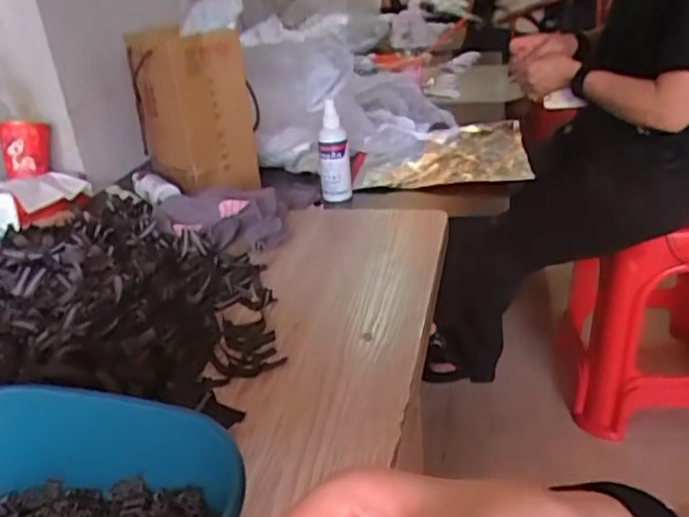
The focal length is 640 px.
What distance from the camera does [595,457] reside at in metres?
1.581

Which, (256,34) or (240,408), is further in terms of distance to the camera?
(256,34)

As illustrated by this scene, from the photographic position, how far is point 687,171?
114.8 centimetres

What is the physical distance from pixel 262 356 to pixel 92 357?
126 millimetres

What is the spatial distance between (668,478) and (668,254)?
632 millimetres

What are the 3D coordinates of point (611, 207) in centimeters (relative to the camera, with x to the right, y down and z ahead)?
(46.0, -8.9, 109.8)

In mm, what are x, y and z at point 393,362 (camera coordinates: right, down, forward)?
(39, 84, 512)

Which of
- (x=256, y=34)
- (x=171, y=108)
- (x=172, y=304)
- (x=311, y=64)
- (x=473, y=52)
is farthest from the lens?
(x=473, y=52)

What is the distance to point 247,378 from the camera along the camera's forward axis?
481 mm

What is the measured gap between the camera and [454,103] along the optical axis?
4.258ft

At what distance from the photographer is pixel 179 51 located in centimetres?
80.1

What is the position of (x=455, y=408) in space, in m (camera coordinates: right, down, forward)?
(0.282, 0.381, 1.621)

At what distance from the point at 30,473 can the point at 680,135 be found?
3.685ft

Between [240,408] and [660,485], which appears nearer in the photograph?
[240,408]

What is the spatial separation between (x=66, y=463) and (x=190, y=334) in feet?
0.547

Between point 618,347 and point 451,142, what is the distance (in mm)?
606

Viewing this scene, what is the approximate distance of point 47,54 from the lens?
880 millimetres

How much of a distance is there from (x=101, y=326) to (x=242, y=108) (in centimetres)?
45.7

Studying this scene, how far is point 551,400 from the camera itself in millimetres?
1633

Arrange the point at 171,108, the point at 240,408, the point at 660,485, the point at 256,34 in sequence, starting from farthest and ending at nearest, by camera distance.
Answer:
the point at 660,485 → the point at 256,34 → the point at 171,108 → the point at 240,408

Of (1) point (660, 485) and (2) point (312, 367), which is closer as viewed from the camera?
(2) point (312, 367)

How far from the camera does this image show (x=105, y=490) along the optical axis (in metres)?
0.346

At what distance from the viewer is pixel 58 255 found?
1.878ft
